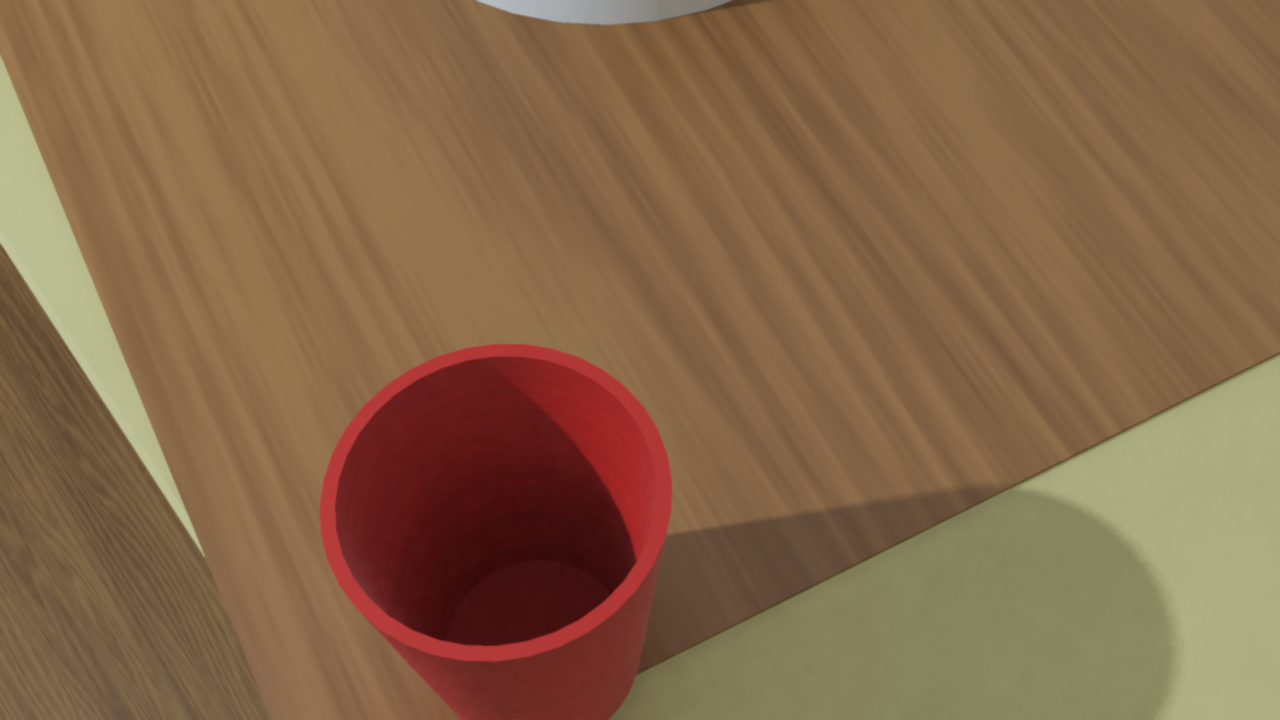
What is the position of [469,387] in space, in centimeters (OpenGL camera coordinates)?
(-3.5, -0.6, -35.6)

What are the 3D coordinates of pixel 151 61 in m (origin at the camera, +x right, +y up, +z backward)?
(-0.143, 0.087, -0.504)

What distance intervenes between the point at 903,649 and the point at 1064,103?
0.555 feet

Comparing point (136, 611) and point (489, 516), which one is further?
point (136, 611)

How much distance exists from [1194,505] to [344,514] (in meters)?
0.206

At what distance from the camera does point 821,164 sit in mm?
472

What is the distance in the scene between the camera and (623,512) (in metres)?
0.371

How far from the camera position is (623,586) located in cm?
32.2

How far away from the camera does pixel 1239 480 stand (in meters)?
0.417

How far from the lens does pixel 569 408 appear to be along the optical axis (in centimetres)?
35.9

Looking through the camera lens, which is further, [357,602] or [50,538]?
[50,538]

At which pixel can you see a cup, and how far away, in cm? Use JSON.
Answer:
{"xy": [504, 529], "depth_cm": 39.8}

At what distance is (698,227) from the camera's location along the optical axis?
0.463m

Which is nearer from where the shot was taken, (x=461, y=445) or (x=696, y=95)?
(x=461, y=445)

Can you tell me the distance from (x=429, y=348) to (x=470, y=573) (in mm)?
71

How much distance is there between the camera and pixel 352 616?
41.0 centimetres

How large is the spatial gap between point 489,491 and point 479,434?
0.021 metres

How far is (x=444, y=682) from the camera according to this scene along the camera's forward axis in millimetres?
342
